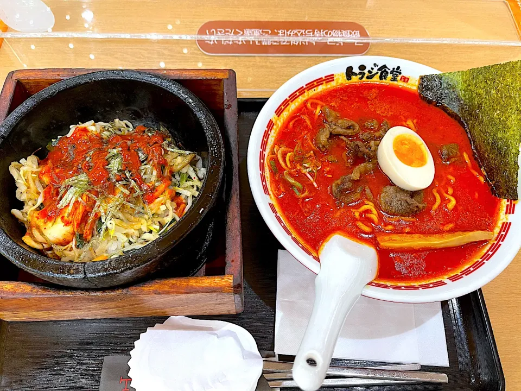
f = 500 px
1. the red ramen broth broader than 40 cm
No.
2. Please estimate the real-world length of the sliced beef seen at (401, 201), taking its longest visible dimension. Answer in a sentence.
It measures roughly 3.6 cm.
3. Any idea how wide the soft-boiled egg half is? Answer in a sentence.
It measures about 3.8 cm.
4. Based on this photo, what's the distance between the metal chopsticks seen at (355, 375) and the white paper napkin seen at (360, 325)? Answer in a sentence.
That's roughly 3.6 cm.
